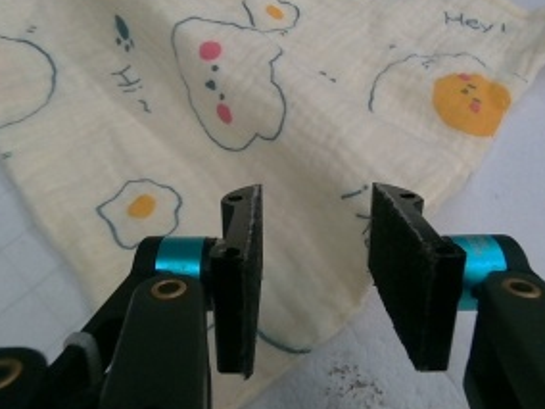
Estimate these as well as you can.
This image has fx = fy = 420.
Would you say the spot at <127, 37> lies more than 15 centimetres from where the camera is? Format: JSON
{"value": true}
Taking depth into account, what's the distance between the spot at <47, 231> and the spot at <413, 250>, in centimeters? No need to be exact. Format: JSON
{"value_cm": 12}
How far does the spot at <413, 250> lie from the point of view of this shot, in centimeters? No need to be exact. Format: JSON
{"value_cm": 8}
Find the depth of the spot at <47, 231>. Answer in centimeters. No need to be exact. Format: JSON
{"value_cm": 14}
